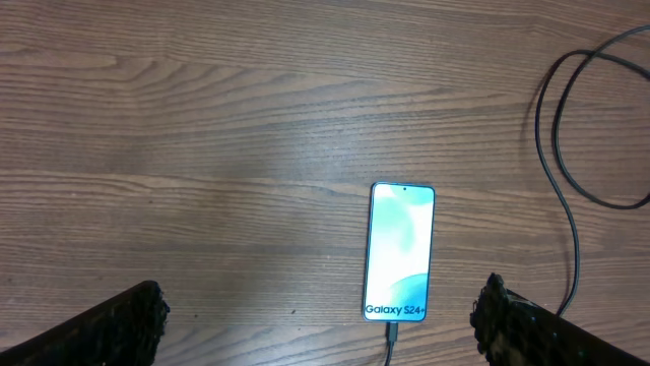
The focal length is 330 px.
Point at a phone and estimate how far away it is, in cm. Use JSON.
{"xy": [402, 202], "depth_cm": 37.7}
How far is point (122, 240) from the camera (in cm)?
34.2
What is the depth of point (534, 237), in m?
0.413
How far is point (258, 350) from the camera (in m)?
0.363
